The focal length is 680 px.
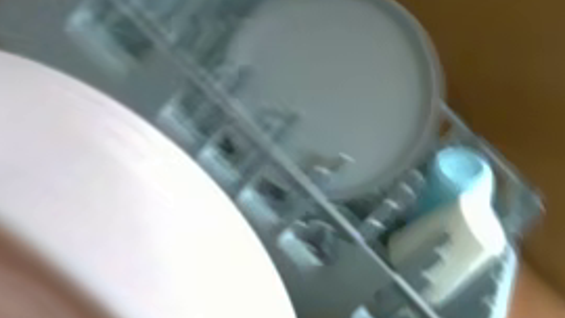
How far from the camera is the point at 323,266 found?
17.76 inches

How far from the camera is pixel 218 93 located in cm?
46.4

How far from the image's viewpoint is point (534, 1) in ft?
2.932

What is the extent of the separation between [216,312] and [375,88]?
51.3cm

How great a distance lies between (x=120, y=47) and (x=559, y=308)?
685 mm

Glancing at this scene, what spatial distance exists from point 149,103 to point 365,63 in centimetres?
19.7

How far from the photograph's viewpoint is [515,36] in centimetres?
91.1

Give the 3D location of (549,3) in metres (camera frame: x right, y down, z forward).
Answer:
(0.354, -0.207, 0.883)

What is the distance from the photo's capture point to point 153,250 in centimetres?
7.7

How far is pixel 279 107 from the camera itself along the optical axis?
0.599m

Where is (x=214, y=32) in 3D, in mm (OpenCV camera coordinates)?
(-76, -143, 766)

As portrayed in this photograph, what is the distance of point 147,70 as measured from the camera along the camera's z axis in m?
0.477

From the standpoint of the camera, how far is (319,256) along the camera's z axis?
454 mm

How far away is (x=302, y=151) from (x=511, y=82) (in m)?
0.452

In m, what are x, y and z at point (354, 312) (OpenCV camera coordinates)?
(0.048, 0.100, 0.446)

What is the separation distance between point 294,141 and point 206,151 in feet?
0.465

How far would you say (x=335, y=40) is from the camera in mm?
586
